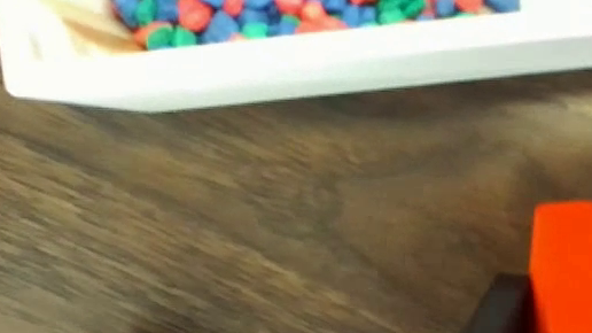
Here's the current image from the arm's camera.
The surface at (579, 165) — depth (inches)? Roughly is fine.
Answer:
Roughly 8 in.
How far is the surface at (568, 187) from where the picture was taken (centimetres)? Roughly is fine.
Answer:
Looks like 20 cm.
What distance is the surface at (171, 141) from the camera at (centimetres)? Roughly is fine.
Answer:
It's about 22 cm away.
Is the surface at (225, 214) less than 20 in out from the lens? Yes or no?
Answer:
Yes.
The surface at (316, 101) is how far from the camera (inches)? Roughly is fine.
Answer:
I'd say 8 in.
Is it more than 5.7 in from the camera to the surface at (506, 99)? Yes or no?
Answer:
Yes.
